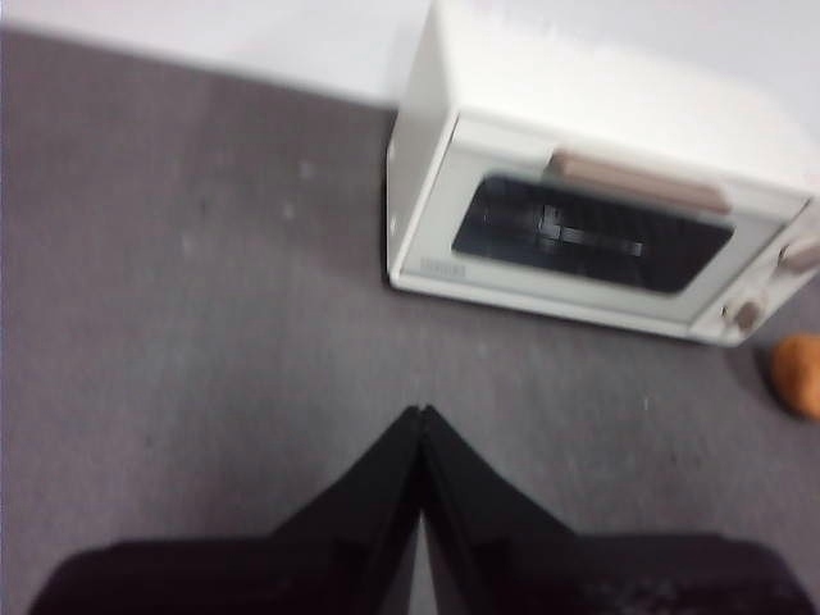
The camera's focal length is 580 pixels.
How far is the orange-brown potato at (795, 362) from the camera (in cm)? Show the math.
Actual size ≈ 7.5 cm
Endpoints: (795, 335), (795, 409)
Apparent size = 409 - 335 = 74 px
Distance = focal length · actual size / apparent size = 580 · 7.5 / 74 = 58.8 cm
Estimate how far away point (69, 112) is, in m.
0.556
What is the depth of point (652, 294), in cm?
52.7
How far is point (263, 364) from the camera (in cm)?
43.4
